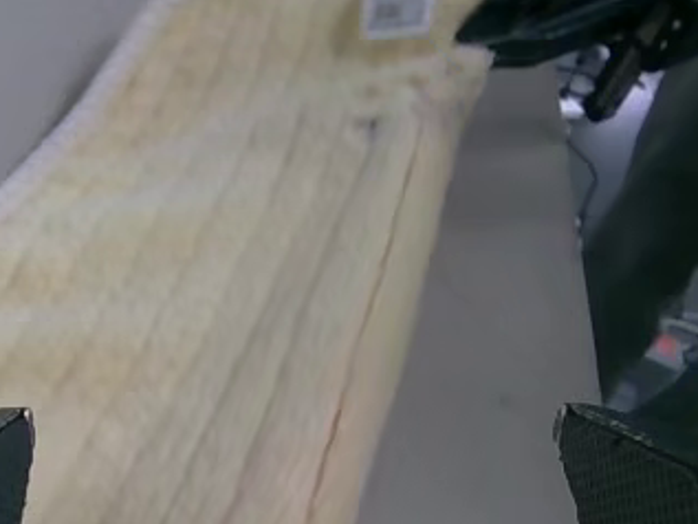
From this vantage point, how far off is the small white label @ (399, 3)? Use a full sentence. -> The small white label @ (399, 3) lies at roughly 15.7in from the camera.
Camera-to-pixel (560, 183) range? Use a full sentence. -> From the viewpoint of this photo, pixel (560, 183) is 13.9in away.
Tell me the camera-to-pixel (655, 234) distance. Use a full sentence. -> The camera sees pixel (655, 234) at a depth of 39.3in.
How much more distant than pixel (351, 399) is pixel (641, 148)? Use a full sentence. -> Measured from the camera, pixel (641, 148) sits behind pixel (351, 399) by 30.9in.
